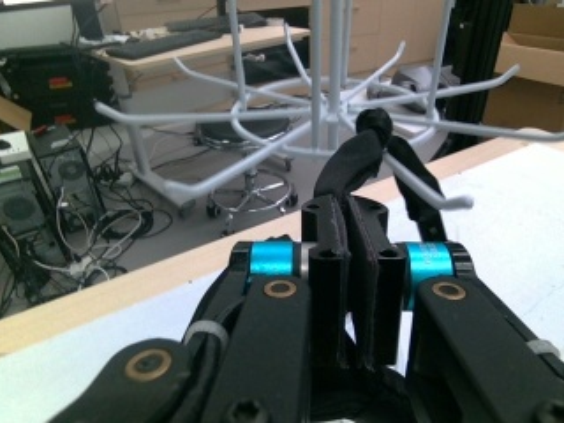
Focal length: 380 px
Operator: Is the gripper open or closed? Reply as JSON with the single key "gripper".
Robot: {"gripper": "closed"}
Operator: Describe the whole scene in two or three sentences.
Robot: A black robotic gripper with bright blue parts reaches over a white surface with a wooden edge, toward a pale grey rack with many arms. A black strap-like item hangs from one of the arms. Behind it is a cluttered room with a round stool, a desk, computer equipment, tangled cables and cardboard boxes.
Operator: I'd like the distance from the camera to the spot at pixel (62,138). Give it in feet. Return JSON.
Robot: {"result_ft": 4.9}
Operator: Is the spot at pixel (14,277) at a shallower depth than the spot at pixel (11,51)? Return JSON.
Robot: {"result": true}
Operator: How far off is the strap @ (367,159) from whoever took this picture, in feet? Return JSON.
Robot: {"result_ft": 0.5}
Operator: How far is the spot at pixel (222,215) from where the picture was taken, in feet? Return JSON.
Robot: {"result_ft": 5.5}
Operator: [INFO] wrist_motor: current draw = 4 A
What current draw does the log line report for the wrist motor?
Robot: The log reports a current draw of 4 A.
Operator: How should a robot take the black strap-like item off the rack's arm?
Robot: Slide it gently off the arm's free end.
